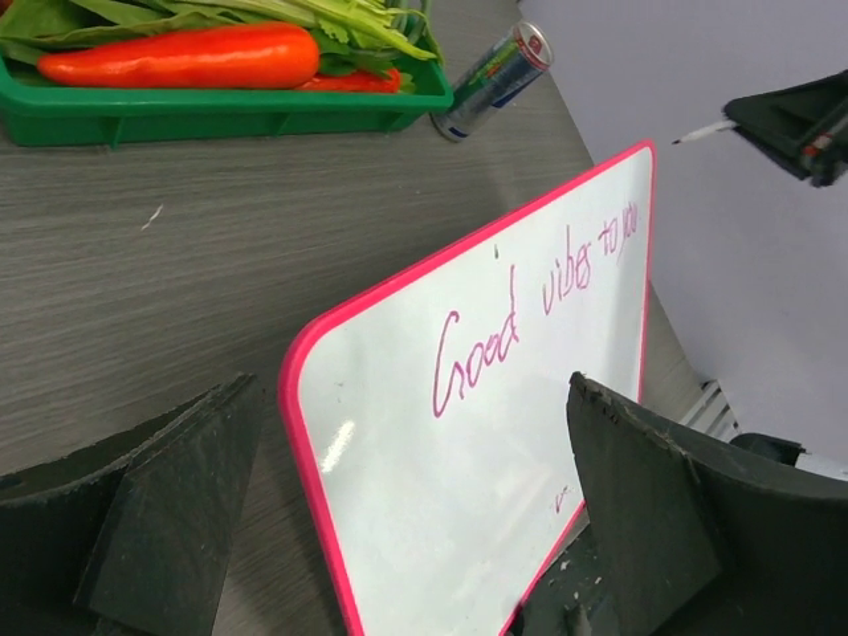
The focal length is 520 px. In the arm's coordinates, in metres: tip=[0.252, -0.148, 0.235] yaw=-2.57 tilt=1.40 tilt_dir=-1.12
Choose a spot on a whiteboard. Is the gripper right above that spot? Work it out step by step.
Whiteboard: pixel (425, 390)
Where the gripper would land: (318, 430)
Offset right in the picture ≈ 0.058 m
Offset up in the picture ≈ 0.031 m
Picture right, in the arm's axes = (cos(yaw), sin(yaw)) = (cos(-2.57), sin(-2.57)) = (-0.841, -0.541)
Picture up, in the arm's axes = (-sin(yaw), cos(yaw)) = (0.541, -0.841)
Move = offset right · picture right + offset up · picture up = 0.058 · (-0.841, -0.541) + 0.031 · (0.541, -0.841) = (-0.032, -0.057) m
Target = tip + move = (0.252, -0.148) + (-0.032, -0.057) = (0.220, -0.205) m
Length of the move = √((-0.032)² + (-0.057)²) = 0.065 m
Lined up (within 0.02 m)? 0.065 ≥ 0.02, so no
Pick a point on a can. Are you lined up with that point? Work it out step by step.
Can: pixel (520, 58)
Where the gripper would land: (318, 430)
Offset right in the picture ≈ 0.185 m
Offset up in the picture ≈ 0.397 m
Picture right, in the arm's axes = (cos(yaw), sin(yaw)) = (cos(-2.57), sin(-2.57)) = (-0.841, -0.541)
Picture up, in the arm's axes = (-sin(yaw), cos(yaw)) = (0.541, -0.841)
Move = offset right · picture right + offset up · picture up = 0.185 · (-0.841, -0.541) + 0.397 · (0.541, -0.841) = (0.059, -0.434) m
Target = tip + move = (0.252, -0.148) + (0.059, -0.434) = (0.311, -0.582) m
Length of the move = √(0.059² + (-0.434)²) = 0.438 m
Lined up (within 0.02 m)? 0.438 ≥ 0.02, so no
